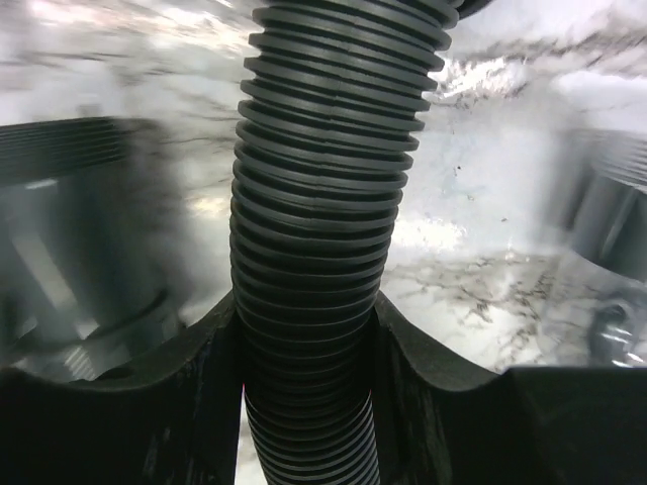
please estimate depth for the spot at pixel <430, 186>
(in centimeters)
18.8 cm.
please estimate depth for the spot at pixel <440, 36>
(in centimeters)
8.6 cm.
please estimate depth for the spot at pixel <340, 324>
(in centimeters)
10.3 cm.
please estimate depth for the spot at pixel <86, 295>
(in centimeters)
14.0 cm.
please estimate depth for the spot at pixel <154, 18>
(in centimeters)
15.8 cm.
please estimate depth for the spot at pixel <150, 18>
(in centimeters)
15.8 cm.
